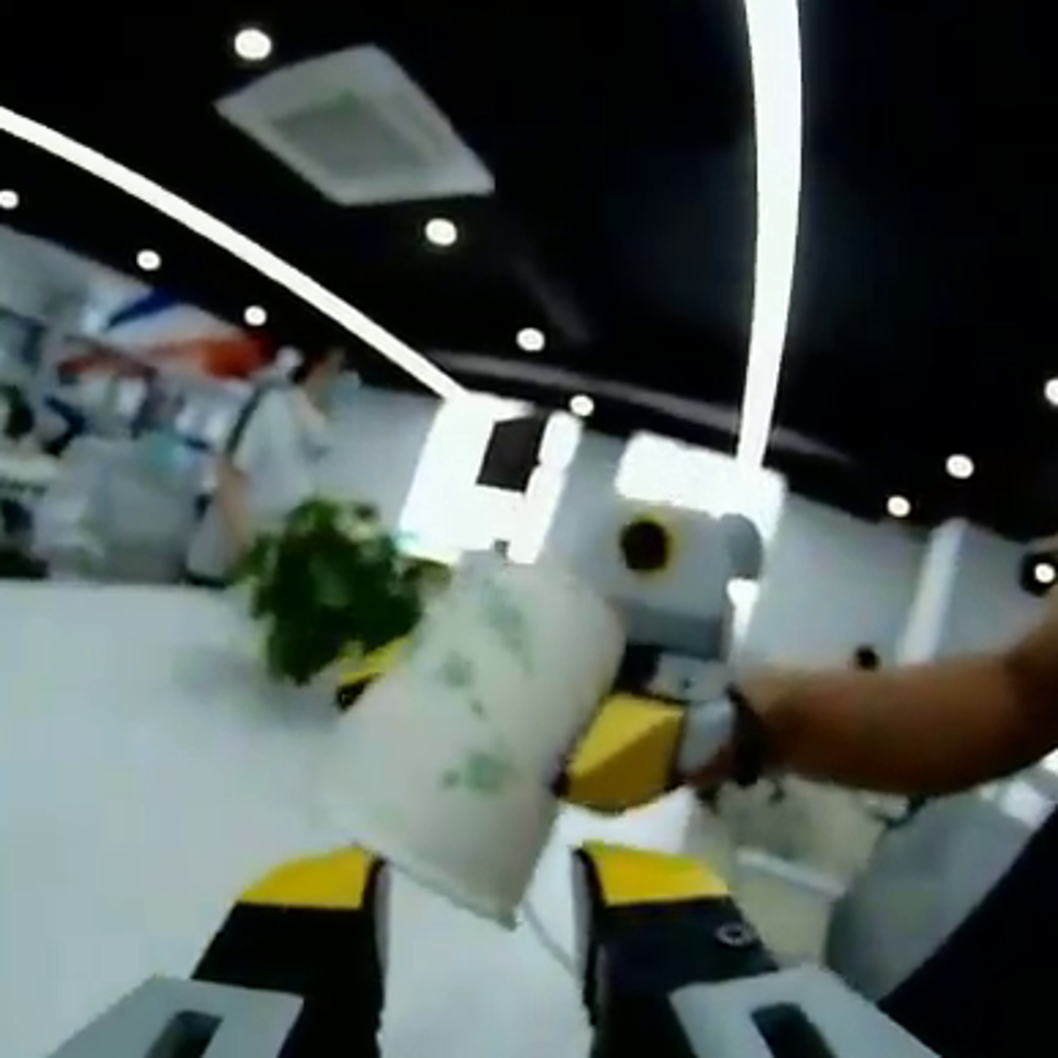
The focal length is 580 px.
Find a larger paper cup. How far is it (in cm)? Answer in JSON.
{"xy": [441, 769], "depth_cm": 13.1}
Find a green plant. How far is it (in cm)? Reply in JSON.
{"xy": [332, 583], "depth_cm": 75.1}
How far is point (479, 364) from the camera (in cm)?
526.1
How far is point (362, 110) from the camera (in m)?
1.564
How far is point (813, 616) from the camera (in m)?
4.649
